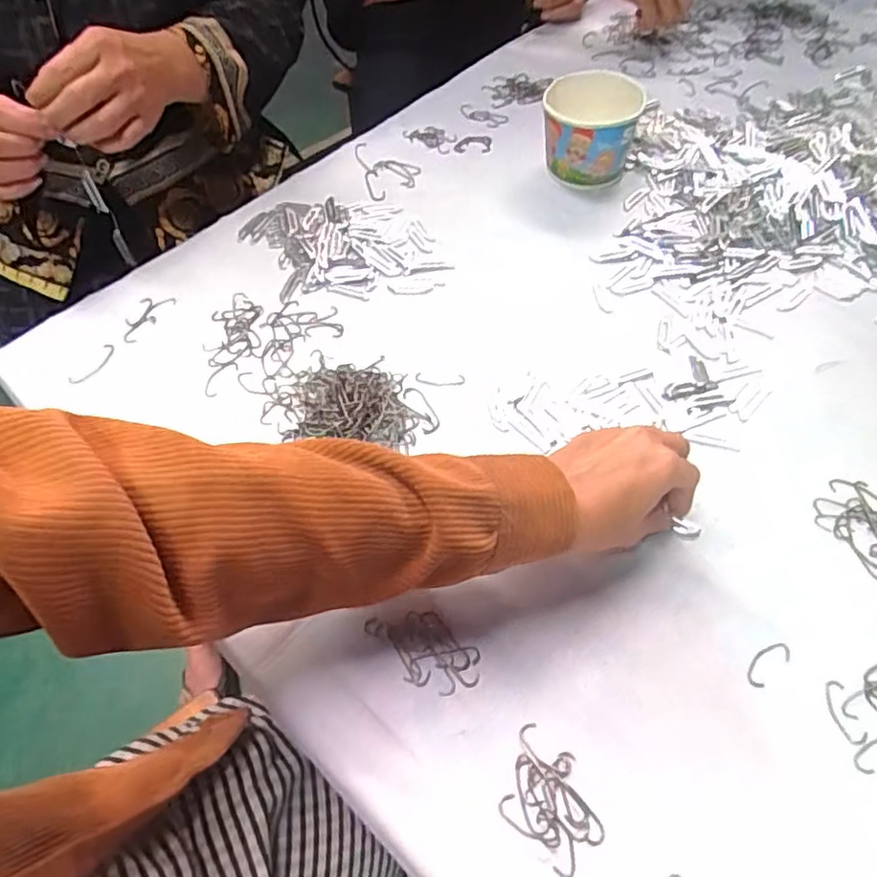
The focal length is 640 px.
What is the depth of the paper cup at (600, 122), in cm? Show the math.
Edges: (594, 70), (594, 187)
Physical size: about 11.6 cm
Size in the image = 187 - 70 = 117 px
Distance = focal length * physical size / size in the image = 640 * 11.6 / 117 = 63.5 cm
